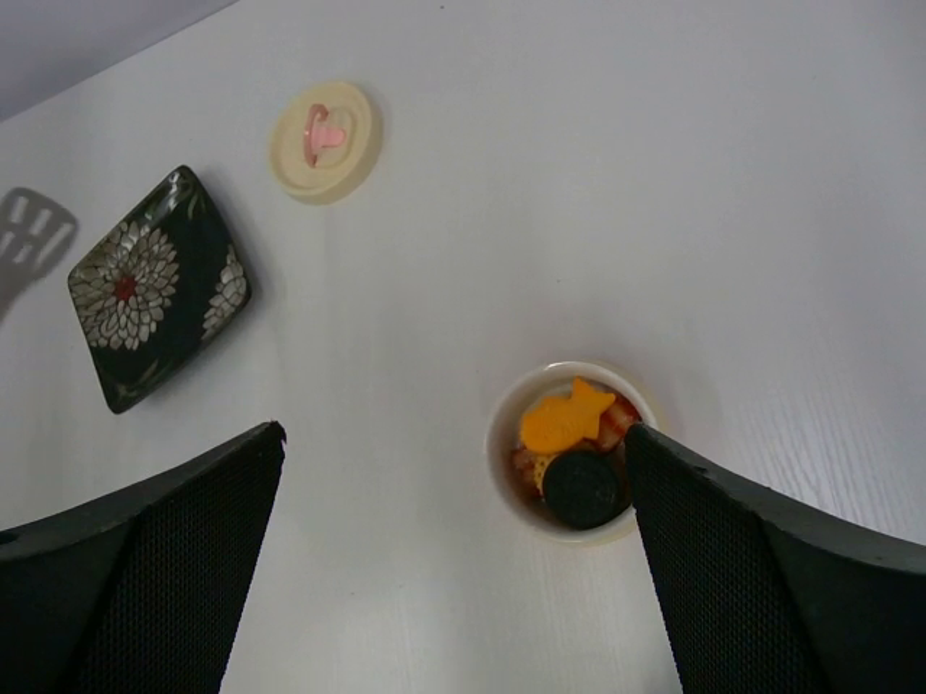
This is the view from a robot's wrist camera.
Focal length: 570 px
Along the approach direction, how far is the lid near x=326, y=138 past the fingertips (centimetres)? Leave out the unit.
40
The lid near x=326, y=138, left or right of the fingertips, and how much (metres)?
left: 0.12
